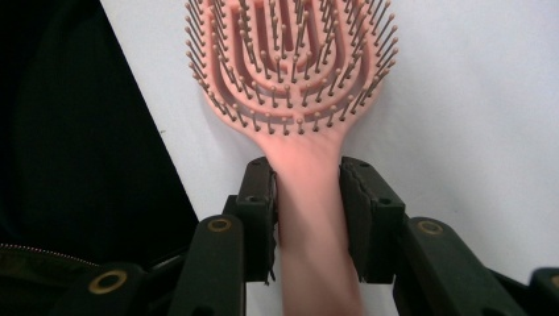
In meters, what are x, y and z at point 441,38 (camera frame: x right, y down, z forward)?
(0.066, -0.048, 0.115)

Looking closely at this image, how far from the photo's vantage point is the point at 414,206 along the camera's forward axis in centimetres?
10.8

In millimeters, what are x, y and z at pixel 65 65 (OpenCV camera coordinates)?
(-144, -63, 192)

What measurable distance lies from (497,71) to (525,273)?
0.251ft

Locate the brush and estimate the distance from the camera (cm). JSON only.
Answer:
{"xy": [294, 59], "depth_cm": 8.6}

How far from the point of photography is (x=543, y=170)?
107 millimetres

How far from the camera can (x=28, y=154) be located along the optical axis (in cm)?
18.7

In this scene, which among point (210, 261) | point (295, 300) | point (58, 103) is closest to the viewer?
point (210, 261)

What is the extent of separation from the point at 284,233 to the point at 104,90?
0.573ft

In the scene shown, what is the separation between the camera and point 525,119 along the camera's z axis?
0.110m

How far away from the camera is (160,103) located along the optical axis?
0.118 metres

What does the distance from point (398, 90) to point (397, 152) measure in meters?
0.025

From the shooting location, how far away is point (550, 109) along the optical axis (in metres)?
0.110

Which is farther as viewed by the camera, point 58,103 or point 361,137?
point 58,103

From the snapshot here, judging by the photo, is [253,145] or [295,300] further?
[253,145]

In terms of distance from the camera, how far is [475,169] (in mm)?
109

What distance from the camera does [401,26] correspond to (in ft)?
0.384

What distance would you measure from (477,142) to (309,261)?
0.082m
